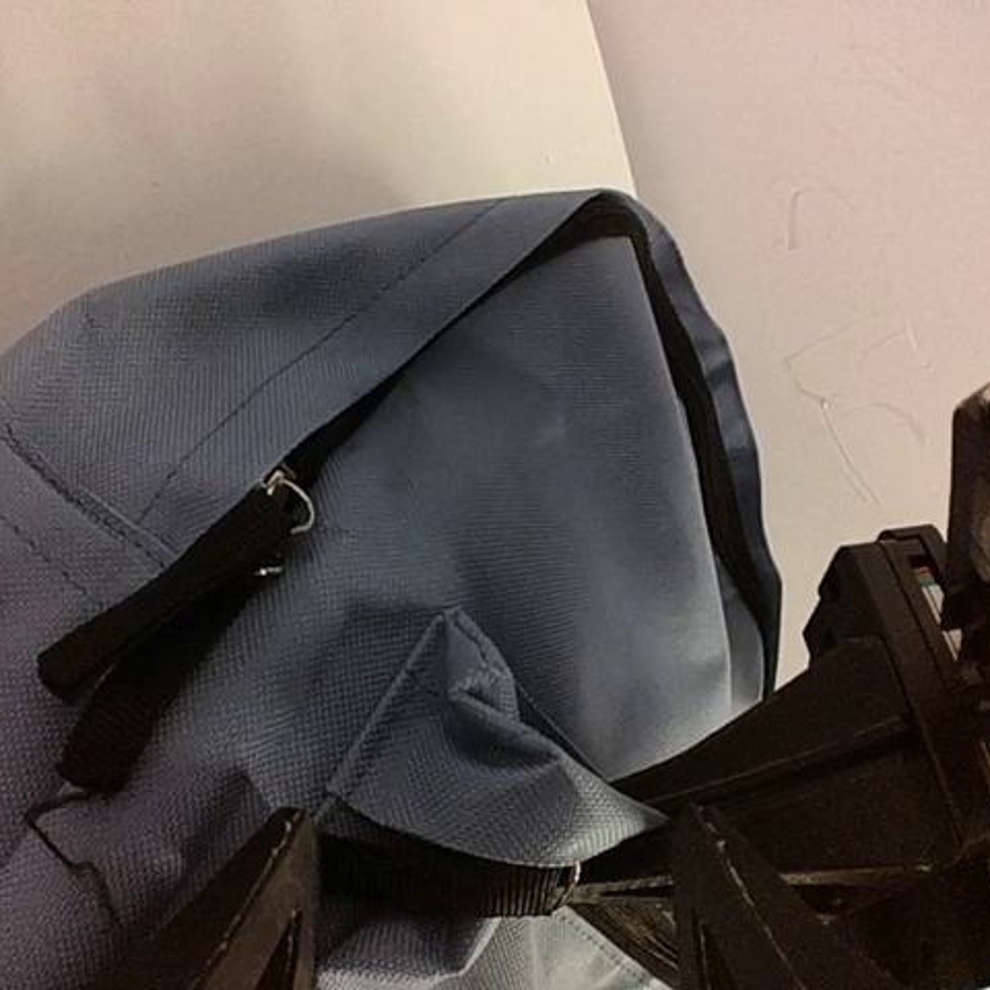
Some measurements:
How much lateral travel brings the tool tip in line with the black strap seen at <444, 877>, in millimeters?
=> left by 10 mm
So how far away from us is the black strap seen at <444, 877> in this picture, in millimeters?
=> 94 mm
Seen from my wrist camera, is the black strap seen at <444, 877> above or below my line, and how far, in millimeters?
=> down by 7 mm
